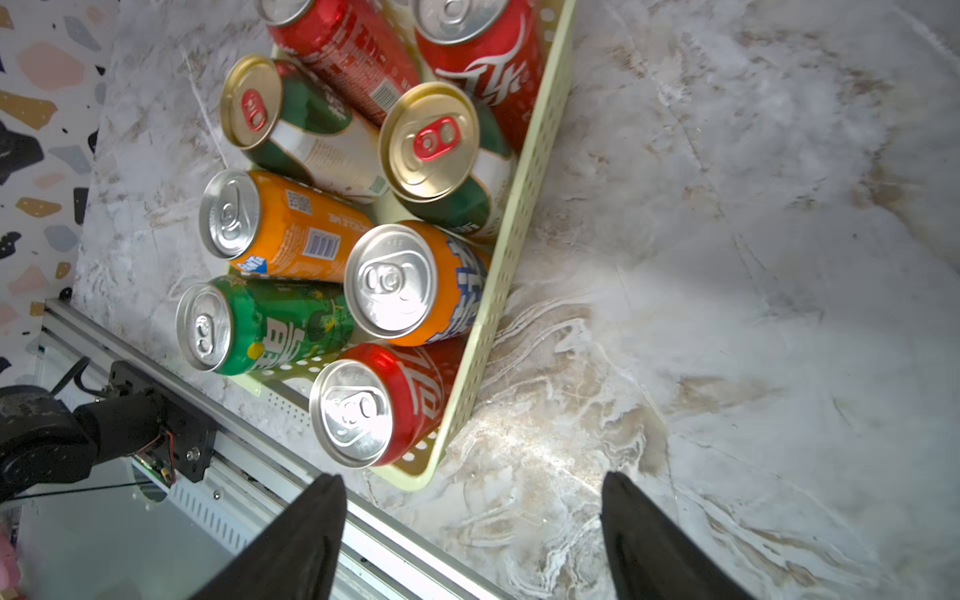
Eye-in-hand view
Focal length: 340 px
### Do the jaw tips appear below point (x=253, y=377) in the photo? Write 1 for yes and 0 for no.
1.

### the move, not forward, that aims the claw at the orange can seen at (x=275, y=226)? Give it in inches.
Aiming the tool tip at the orange can seen at (x=275, y=226) without moving forward requires 5 inches left and 1 inch up.

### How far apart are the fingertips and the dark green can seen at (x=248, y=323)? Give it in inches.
The distance separating the dark green can seen at (x=248, y=323) from the fingertips is 8 inches.

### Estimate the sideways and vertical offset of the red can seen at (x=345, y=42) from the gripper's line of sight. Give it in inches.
For a straight-on approach to the red can seen at (x=345, y=42), shift the end effector 3 inches left and 5 inches up.

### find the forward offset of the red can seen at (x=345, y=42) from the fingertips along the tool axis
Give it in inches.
Measured along the approach axis, the fingertips are short of the red can seen at (x=345, y=42) by 8 inches.

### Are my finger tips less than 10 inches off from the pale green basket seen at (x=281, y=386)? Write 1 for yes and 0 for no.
1

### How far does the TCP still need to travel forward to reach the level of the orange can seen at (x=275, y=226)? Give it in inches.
The forward distance from the fingertips along the gripper's axis to the orange can seen at (x=275, y=226) is 6 inches.

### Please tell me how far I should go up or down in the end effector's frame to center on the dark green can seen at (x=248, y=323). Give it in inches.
The TCP, moving up or down in the tool frame to center on the dark green can seen at (x=248, y=323), needs to go 1 inch down.

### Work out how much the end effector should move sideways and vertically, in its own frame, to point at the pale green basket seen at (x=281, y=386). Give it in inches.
To center the pale green basket seen at (x=281, y=386) on the tool axis, the gripper moves 6 inches left and 3 inches down.

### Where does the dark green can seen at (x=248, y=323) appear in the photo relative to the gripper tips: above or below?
In the photo, the dark green can seen at (x=248, y=323) is above the gripper tips.

